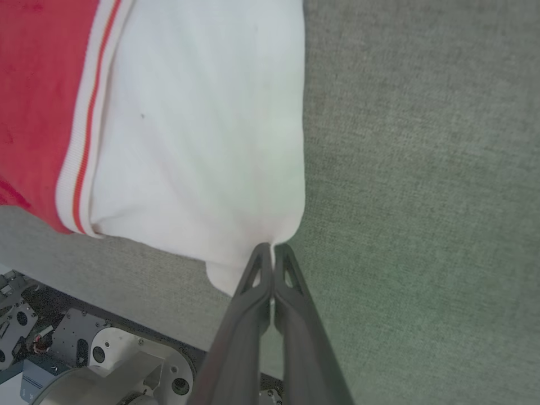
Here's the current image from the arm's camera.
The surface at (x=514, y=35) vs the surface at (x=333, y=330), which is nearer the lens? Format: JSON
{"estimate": "surface at (x=514, y=35)"}
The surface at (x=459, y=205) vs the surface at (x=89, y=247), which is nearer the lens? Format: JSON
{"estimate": "surface at (x=459, y=205)"}
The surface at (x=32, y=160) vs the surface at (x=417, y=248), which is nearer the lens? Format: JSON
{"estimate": "surface at (x=417, y=248)"}
